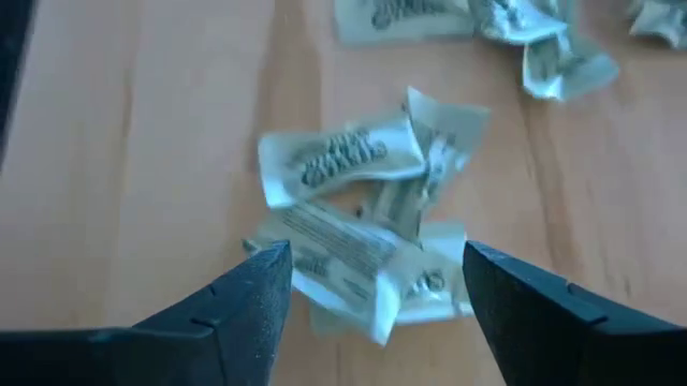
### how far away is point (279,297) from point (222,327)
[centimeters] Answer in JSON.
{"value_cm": 3.2}

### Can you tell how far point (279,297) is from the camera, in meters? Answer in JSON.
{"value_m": 0.092}

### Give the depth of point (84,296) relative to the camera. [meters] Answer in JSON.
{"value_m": 0.124}

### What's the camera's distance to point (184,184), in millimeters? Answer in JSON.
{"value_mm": 135}

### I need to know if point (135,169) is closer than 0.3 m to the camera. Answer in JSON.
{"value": true}

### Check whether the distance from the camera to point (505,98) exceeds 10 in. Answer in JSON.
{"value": false}

